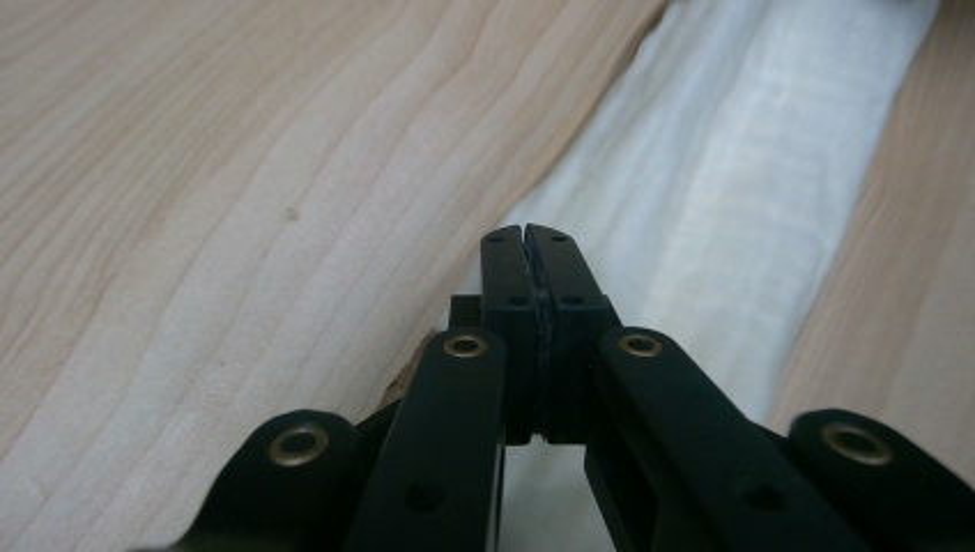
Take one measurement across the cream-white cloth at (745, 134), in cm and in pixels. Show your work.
Physical size ≈ 8.0 cm
Edges: (638, 53), (850, 215)
Apparent size = sqrt((850 - 638)^2 + (215 - 53)^2) = 267 px
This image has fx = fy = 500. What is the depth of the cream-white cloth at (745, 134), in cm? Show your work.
Depth = focal length * physical size / apparent size = 500 * 8.0 / 267 = 15.0 cm
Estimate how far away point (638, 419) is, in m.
0.063
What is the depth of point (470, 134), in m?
0.145
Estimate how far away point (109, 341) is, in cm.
11.9
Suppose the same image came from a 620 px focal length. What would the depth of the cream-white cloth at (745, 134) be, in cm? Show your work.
Depth = focal length * physical size / apparent size = 620 * 8.0 / 267 = 18.6 cm
